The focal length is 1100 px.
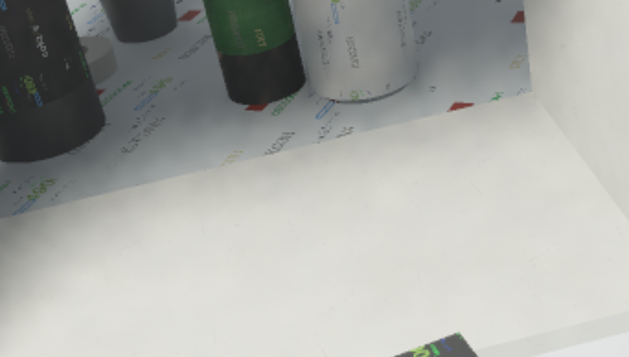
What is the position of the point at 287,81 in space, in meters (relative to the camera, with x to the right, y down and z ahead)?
(-0.019, -0.070, 0.812)

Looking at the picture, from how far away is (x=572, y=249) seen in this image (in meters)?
0.56

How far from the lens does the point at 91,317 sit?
59.5 cm

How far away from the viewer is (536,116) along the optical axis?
2.265 feet

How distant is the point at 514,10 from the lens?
876 mm

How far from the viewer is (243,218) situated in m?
0.65

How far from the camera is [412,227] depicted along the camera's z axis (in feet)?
2.00

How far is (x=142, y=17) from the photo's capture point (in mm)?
954

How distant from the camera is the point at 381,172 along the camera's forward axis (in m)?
0.67

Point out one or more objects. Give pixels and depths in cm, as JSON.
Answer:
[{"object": "jar", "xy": [350, 0], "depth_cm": 74.0}]
